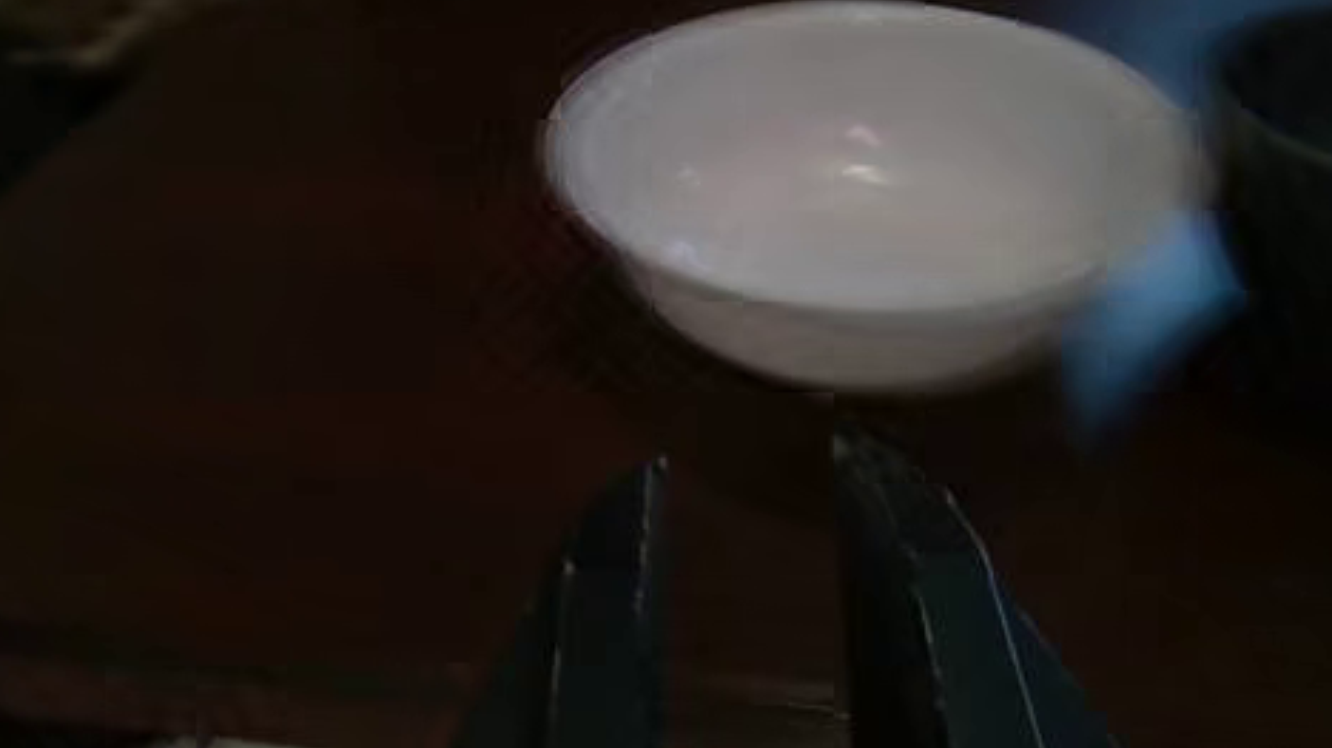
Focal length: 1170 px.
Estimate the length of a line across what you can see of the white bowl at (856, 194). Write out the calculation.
Physical size: about 14.1 cm
Endpoints: (562, 194), (1191, 194)
Size in pixels = 1191 - 562 = 629 px
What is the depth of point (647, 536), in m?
0.09
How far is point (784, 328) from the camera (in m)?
0.24
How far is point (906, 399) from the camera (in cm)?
27.0
